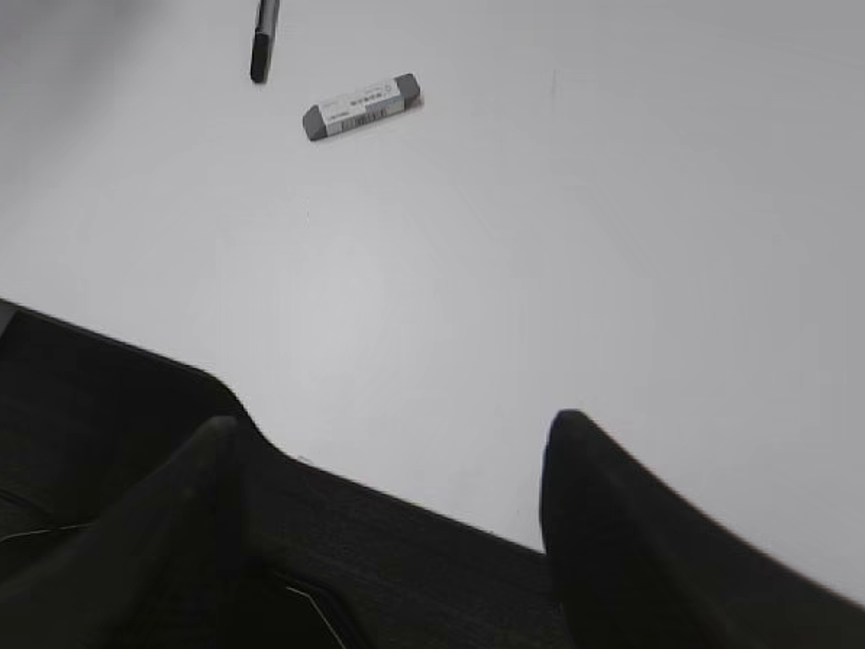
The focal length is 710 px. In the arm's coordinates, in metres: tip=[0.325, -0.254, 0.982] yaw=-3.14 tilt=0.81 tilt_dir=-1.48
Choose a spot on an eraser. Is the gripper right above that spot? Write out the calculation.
Eraser: pixel (361, 107)
Going straight down, the gripper lands at: (448, 583)
Offset right in the image ≈ -0.031 m
Offset up in the image ≈ 0.222 m
Image right, in the arm's axes = (cos(yaw), sin(yaw)) = (cos(-3.14), sin(-3.14)) = (-1.000, -0.002)
Image up, in the arm's axes = (-sin(yaw), cos(yaw)) = (0.002, -1.000)
Move = offset right × image right + offset up × image up = -0.031 × (-1.000, -0.002) + 0.222 × (0.002, -1.000) = (0.031, -0.222) m
New position = tip + move = (0.325, -0.254) + (0.031, -0.222) = (0.356, -0.476) m
Length of the move = √(0.031² + (-0.222)²) = 0.224 m
Lined up (within 0.02 m)? 0.224 ≥ 0.02, so no
